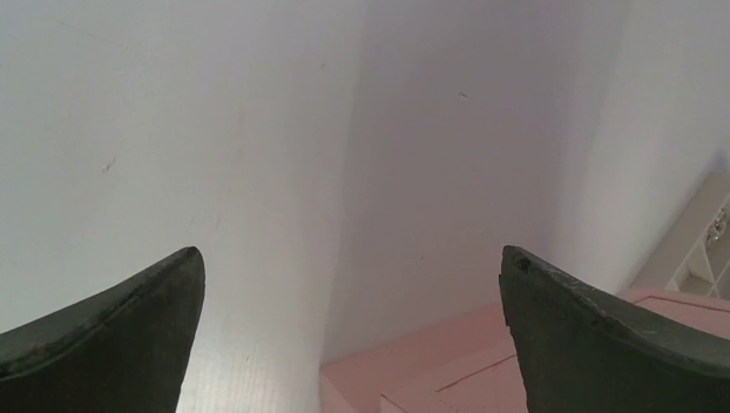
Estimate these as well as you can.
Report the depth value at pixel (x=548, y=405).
The camera is 11.4 centimetres from pixel (x=548, y=405).
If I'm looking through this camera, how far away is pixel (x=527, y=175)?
Estimated at 39.3 centimetres.
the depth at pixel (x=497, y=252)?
It's roughly 39.6 centimetres from the lens.
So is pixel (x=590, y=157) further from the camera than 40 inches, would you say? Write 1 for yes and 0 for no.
0
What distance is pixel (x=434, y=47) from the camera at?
31.9 centimetres.
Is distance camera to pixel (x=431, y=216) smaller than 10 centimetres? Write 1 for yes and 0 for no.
0
